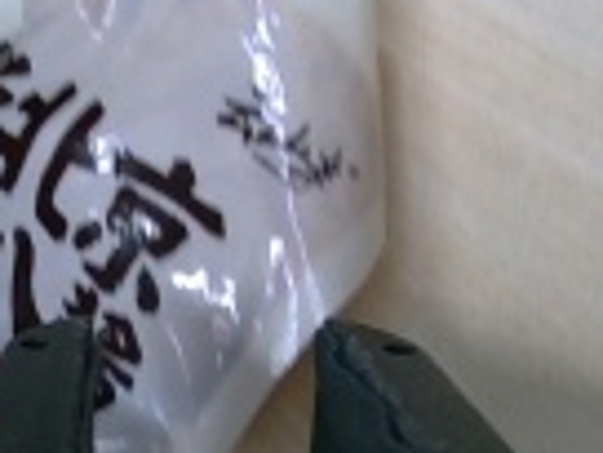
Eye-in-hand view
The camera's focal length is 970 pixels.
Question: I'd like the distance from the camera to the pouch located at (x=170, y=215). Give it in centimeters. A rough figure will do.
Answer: 12

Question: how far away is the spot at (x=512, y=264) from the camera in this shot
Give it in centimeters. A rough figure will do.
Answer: 12

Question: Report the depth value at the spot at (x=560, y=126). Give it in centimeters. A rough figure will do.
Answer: 12

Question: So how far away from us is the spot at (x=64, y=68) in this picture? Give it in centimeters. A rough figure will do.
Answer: 13

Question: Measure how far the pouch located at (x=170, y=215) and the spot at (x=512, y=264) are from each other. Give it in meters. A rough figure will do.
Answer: 0.04

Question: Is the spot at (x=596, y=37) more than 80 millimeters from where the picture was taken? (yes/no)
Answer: yes

